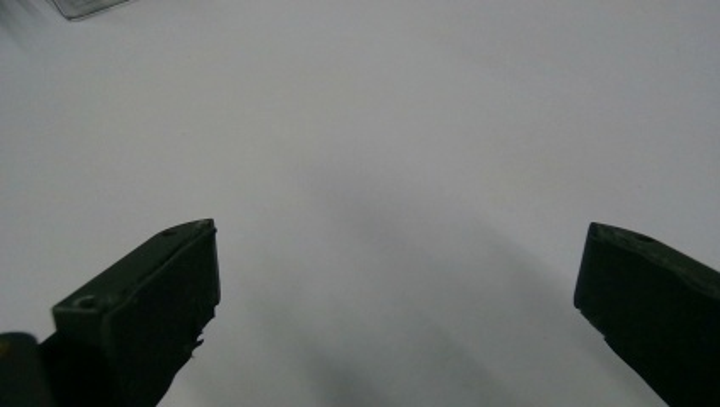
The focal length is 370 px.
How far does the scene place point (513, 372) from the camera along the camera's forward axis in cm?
12.1

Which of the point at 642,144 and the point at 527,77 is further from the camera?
the point at 527,77

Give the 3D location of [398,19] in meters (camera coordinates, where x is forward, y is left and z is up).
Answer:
(0.261, -0.027, 0.131)

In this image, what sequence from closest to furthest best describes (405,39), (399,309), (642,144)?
(399,309) < (642,144) < (405,39)

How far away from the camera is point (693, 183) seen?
6.57 inches

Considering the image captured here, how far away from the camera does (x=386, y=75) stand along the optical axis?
221 millimetres

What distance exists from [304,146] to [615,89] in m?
0.18

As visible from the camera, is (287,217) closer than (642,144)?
Yes

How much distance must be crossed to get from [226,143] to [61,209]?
0.259 ft

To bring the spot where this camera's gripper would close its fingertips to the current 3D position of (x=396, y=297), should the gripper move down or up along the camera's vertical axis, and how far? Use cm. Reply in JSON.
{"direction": "down", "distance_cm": 2.9}

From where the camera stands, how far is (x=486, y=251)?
0.488 feet

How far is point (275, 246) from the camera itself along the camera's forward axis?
0.501 ft

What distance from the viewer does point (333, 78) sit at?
0.22 meters

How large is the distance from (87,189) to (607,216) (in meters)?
0.24

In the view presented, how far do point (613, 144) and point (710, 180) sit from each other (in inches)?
1.63

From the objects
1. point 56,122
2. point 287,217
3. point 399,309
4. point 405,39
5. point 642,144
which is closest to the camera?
point 399,309

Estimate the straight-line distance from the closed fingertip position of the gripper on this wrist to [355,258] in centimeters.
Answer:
4.1

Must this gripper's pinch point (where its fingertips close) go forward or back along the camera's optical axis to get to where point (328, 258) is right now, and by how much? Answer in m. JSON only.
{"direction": "forward", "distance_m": 0.037}

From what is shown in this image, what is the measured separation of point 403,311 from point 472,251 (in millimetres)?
38

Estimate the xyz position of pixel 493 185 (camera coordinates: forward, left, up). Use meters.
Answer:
(0.169, -0.061, 0.008)

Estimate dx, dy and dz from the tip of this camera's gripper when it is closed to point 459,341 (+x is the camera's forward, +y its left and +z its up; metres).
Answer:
(0.016, -0.026, -0.042)

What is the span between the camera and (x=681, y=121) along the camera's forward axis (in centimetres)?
19.2

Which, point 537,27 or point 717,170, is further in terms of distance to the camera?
point 537,27

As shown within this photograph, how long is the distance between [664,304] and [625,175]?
126 millimetres

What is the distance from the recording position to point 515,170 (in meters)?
0.17

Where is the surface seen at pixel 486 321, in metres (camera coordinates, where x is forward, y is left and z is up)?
(0.132, -0.045, -0.042)

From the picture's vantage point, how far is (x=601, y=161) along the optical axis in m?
0.18
